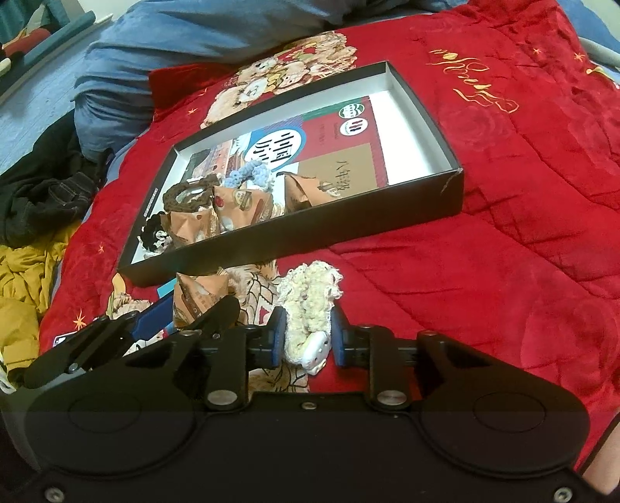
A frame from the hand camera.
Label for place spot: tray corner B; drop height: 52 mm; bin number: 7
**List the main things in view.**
Gripper, fluffy cream item, open box, small packets, red bedspread, blue bedding, dark and yellow clothes

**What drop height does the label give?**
The label gives a drop height of 52 mm.

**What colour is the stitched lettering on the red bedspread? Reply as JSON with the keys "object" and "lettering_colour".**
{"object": "red bedspread", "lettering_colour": "gold"}

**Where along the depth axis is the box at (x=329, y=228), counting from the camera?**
roughly 7.9 inches

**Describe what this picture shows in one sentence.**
A black gripper holds a fluffy cream item above a red bedspread, with an open, shallow box of small items lying beyond it.

